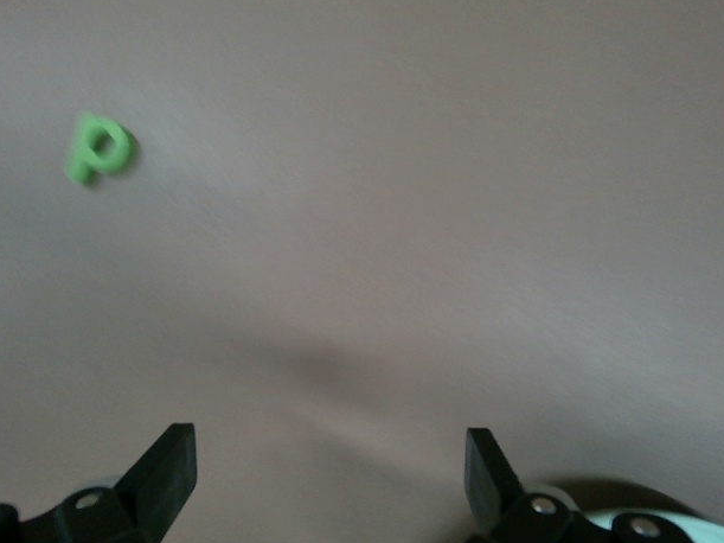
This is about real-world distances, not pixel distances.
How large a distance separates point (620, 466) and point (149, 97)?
29.6cm

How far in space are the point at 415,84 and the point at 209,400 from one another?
0.185 m

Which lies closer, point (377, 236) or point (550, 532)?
point (550, 532)

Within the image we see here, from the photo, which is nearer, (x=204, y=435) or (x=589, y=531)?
(x=589, y=531)

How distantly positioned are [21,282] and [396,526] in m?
0.220

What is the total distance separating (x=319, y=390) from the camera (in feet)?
0.737

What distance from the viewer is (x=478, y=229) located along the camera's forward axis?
0.227m

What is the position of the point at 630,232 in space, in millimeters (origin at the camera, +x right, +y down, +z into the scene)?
(134, -19, 228)

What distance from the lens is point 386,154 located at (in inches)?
8.90

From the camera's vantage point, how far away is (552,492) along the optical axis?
0.731 feet

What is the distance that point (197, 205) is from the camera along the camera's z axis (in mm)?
224

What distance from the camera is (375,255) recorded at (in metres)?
0.226

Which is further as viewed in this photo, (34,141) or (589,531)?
(34,141)

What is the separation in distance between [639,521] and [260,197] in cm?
19.1

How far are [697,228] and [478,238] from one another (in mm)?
111

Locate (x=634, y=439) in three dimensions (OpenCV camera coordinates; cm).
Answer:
(13.6, 8.4, 22.7)

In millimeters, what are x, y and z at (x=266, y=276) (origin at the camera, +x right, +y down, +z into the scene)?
(-47, 3, 225)

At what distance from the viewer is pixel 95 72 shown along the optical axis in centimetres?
22.4

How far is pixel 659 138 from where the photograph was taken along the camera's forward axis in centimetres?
22.9

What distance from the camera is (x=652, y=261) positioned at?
0.748ft

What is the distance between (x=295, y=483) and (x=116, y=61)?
22.5 cm
